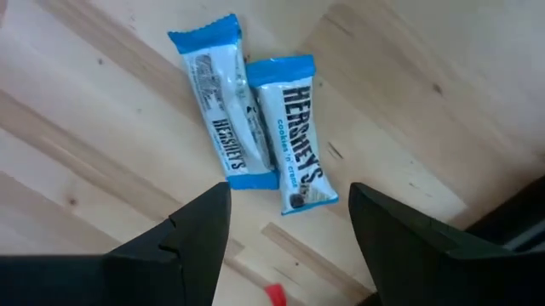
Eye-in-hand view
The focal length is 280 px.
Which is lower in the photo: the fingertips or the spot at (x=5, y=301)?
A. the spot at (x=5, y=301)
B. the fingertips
A

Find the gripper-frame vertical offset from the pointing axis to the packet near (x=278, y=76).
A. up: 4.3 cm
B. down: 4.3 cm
A

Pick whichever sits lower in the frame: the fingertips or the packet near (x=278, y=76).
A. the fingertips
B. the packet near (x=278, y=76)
A

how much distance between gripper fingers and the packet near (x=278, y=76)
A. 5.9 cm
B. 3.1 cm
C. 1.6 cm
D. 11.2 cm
A

